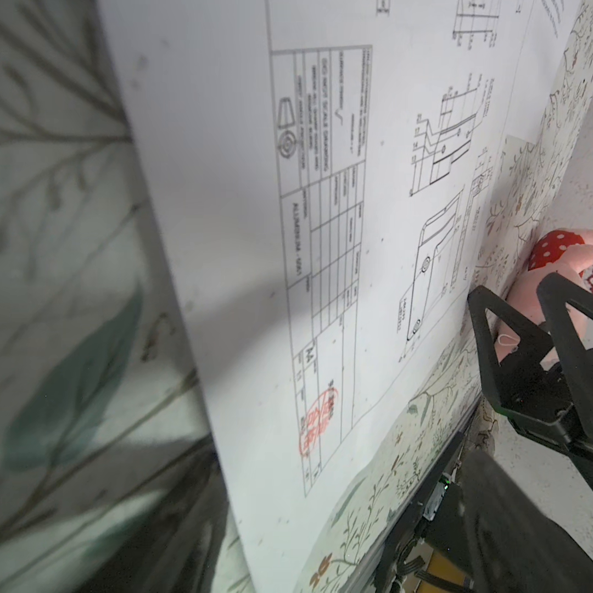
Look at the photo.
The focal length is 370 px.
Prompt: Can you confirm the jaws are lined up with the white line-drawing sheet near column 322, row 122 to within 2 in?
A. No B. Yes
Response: A. No

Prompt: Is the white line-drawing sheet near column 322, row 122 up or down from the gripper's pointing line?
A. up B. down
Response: A. up

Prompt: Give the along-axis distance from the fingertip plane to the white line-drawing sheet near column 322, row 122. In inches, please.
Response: 1.1 in

